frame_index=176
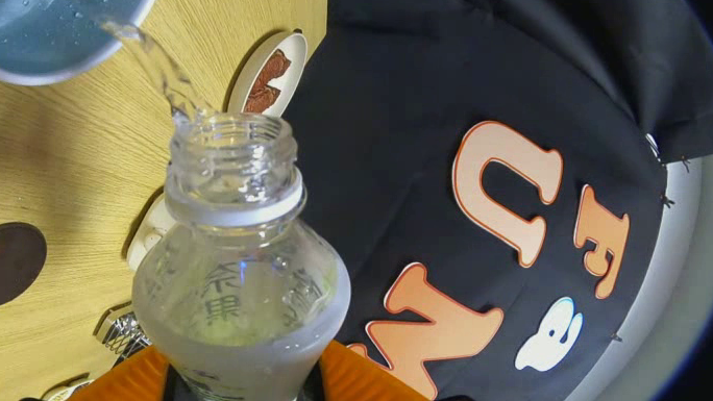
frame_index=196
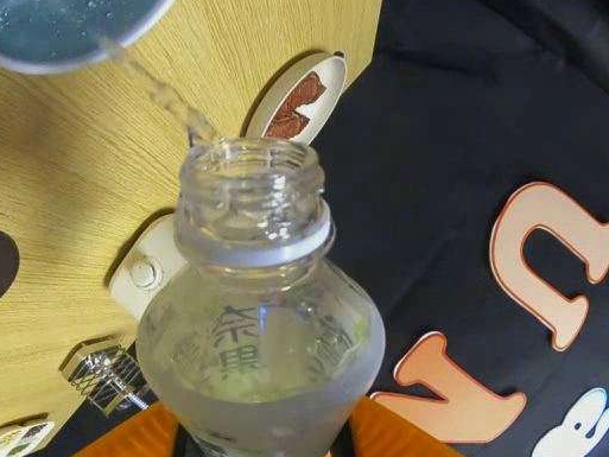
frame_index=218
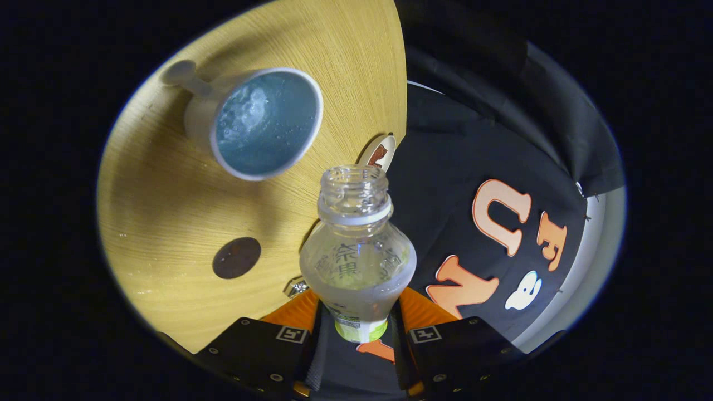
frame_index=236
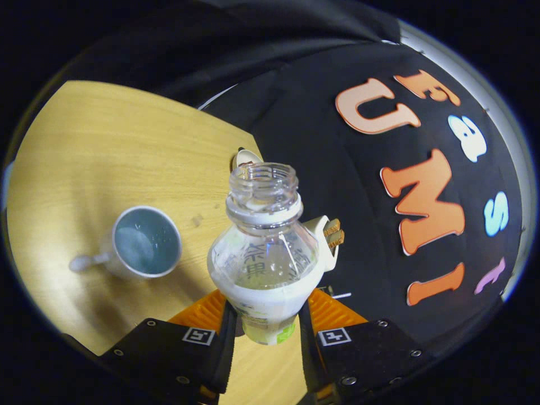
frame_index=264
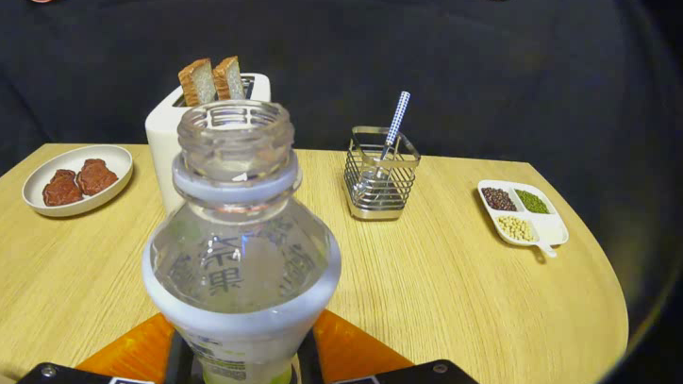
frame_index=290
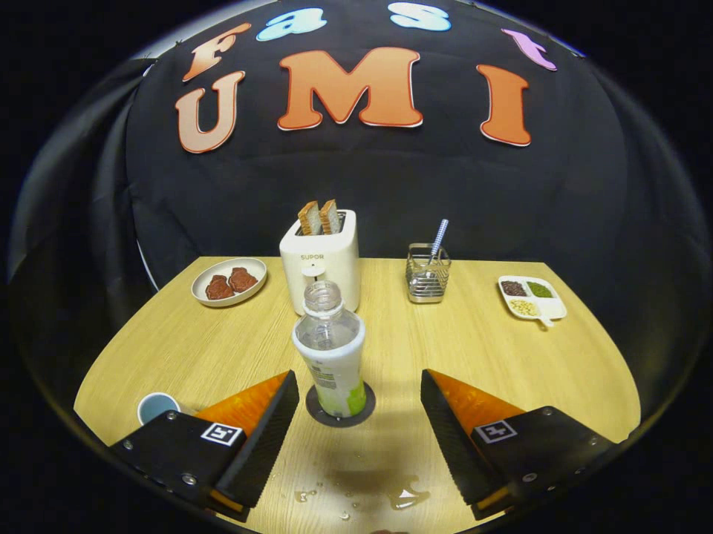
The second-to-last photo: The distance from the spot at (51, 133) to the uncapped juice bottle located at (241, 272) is thirty-three inches.
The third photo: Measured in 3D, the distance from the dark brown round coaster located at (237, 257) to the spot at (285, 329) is eleven inches.
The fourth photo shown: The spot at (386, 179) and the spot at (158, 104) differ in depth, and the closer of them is the spot at (158, 104).
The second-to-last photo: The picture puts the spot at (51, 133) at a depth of twenty inches.
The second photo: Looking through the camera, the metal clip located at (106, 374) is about eighteen inches away.
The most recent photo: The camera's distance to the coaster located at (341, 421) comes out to ten inches.
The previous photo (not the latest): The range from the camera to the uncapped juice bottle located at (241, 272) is three inches.
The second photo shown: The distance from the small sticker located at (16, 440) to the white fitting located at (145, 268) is twenty-one inches.
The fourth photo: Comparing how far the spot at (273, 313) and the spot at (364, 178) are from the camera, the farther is the spot at (364, 178).
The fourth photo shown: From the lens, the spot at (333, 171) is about twenty-six inches away.
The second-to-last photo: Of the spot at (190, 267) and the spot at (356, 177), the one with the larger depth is the spot at (356, 177).
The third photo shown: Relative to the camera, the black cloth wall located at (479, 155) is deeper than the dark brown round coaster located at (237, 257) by sixteen inches.
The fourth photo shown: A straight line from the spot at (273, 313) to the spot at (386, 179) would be twenty-six inches long.
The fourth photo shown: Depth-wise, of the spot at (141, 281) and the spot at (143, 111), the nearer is the spot at (141, 281).
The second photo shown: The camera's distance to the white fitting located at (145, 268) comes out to fourteen inches.
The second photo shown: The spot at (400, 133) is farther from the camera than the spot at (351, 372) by twenty-five inches.
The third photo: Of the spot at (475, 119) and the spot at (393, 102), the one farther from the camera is the spot at (475, 119).
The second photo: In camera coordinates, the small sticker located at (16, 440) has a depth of seventeen inches.
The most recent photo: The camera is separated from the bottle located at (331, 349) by seven inches.
